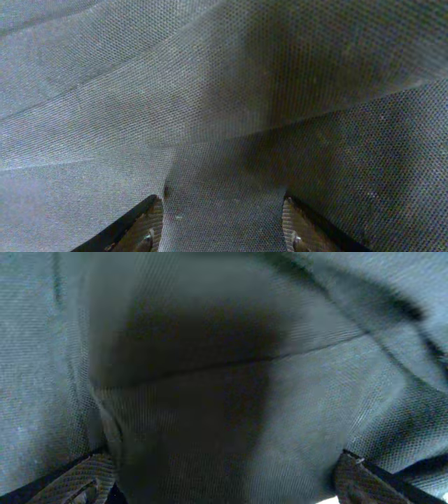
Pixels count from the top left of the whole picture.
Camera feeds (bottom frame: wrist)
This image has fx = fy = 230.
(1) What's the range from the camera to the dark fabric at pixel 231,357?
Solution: Approximately 89 millimetres
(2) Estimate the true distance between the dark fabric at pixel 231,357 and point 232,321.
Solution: Approximately 14 millimetres
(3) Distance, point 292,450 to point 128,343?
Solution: Approximately 79 millimetres
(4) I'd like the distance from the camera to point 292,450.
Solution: Approximately 93 millimetres
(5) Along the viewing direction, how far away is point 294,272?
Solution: Approximately 85 millimetres
